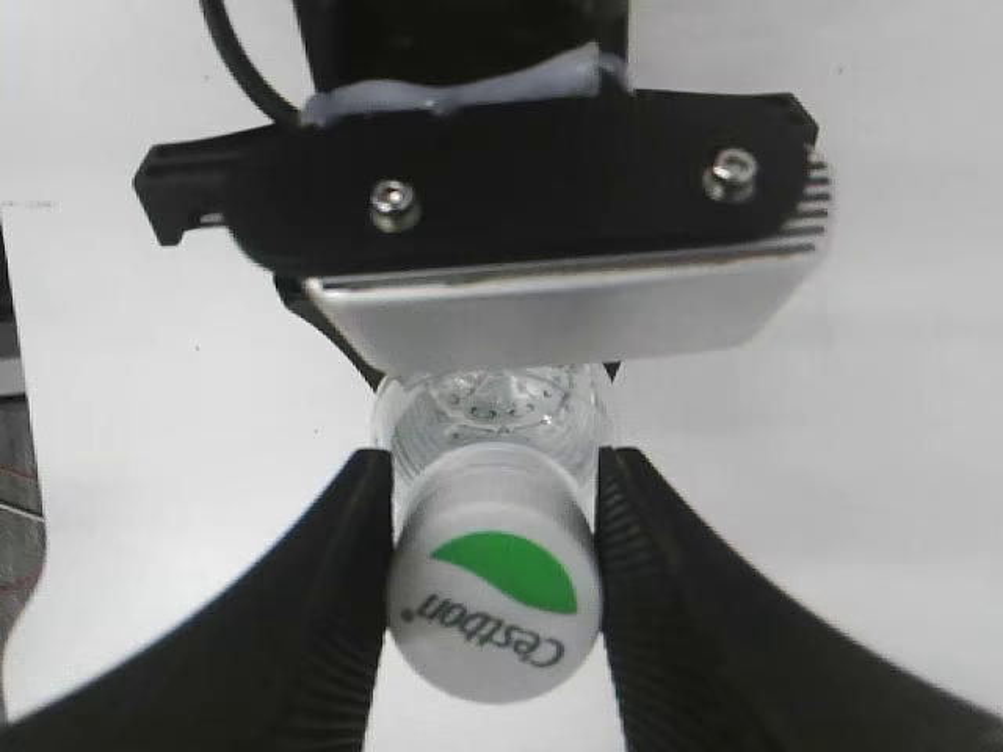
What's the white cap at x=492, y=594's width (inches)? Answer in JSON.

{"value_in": 1.1}

